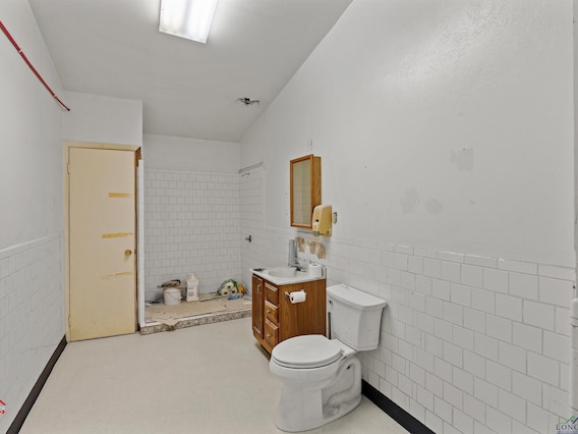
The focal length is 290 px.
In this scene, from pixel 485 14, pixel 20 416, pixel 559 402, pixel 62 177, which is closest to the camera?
pixel 559 402

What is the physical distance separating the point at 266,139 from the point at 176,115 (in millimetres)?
1229

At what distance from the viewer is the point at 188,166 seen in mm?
4506

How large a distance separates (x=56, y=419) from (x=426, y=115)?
3.12 meters

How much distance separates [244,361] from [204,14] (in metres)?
3.02

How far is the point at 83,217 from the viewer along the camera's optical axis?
3.17 m

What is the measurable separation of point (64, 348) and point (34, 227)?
1.58m

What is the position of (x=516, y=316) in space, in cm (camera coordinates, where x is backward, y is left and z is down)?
(-135, -101, 44)

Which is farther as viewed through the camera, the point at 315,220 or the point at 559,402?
the point at 315,220

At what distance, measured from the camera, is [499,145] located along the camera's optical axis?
55.2 inches

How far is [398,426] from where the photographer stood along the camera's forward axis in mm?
1939

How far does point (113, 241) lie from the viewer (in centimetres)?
330

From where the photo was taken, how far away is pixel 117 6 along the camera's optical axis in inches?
84.8

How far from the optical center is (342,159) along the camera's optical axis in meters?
2.46

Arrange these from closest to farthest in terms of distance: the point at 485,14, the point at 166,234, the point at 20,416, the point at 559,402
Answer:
the point at 559,402 < the point at 485,14 < the point at 20,416 < the point at 166,234

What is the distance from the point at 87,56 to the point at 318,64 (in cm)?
215

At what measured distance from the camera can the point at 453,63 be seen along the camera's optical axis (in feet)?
5.24

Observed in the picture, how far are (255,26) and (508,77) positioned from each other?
194 cm

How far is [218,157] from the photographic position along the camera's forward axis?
472 cm

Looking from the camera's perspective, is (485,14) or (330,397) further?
(330,397)

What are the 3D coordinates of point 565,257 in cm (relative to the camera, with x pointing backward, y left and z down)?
(-119, -108, 16)

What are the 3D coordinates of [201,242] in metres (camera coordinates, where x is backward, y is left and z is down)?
(-4.59, 1.39, 0.41)
